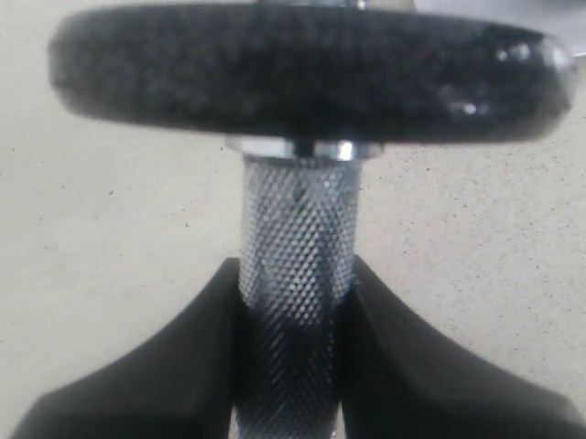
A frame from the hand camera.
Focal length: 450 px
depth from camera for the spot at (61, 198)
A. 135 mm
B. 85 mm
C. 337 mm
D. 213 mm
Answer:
D
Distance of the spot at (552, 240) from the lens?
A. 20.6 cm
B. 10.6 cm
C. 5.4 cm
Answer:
A
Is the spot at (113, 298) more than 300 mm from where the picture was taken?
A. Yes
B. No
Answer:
B
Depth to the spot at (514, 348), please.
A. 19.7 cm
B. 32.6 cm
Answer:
A
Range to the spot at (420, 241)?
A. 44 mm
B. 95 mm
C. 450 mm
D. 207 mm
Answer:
D
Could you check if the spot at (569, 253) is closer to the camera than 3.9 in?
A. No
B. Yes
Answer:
A
